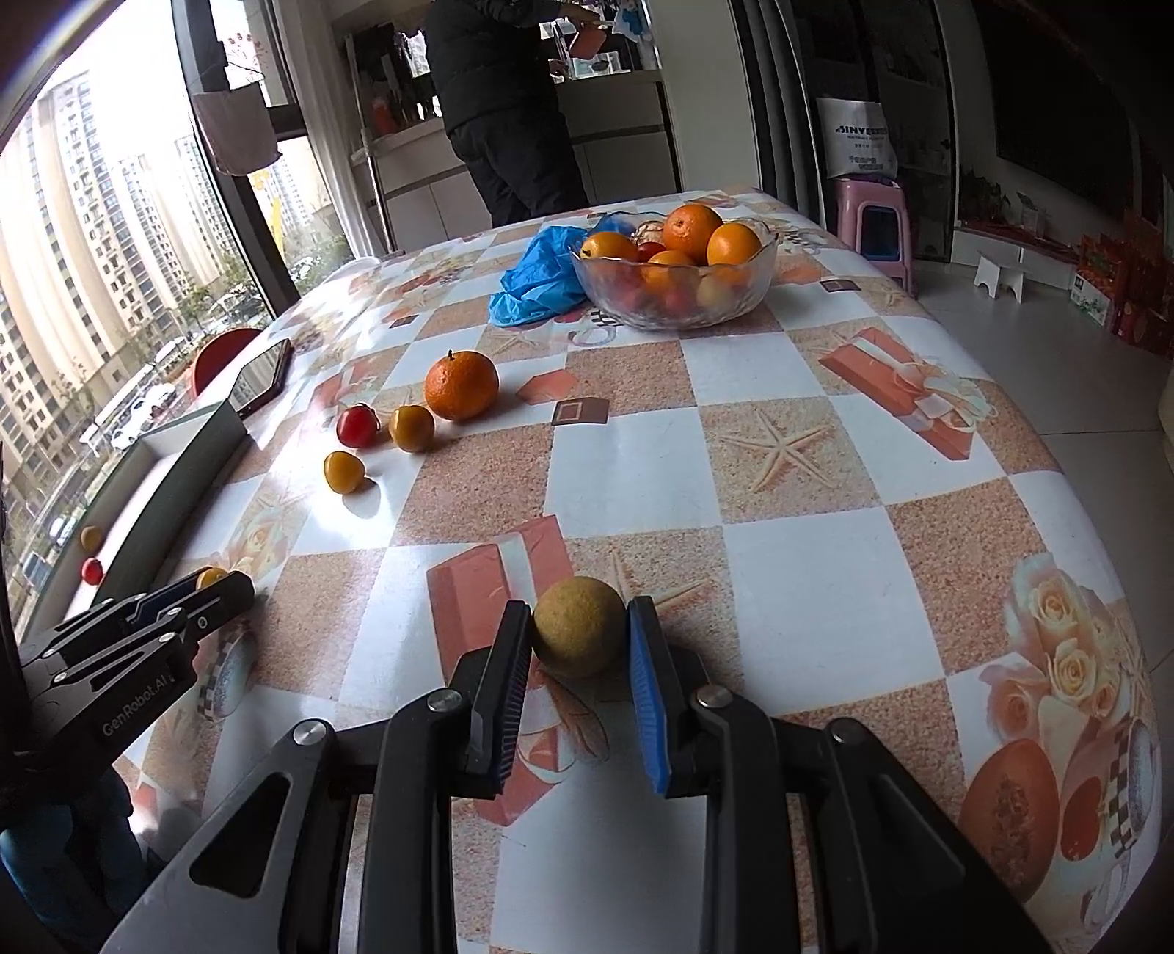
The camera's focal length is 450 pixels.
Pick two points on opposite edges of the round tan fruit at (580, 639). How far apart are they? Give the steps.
Real size: about 2.7 cm
Opposite edges: (580, 575), (580, 678)
Size in pixels = 678 - 575 = 103 px
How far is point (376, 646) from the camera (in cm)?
13.9
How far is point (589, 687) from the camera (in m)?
0.118
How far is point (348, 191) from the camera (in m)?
1.233
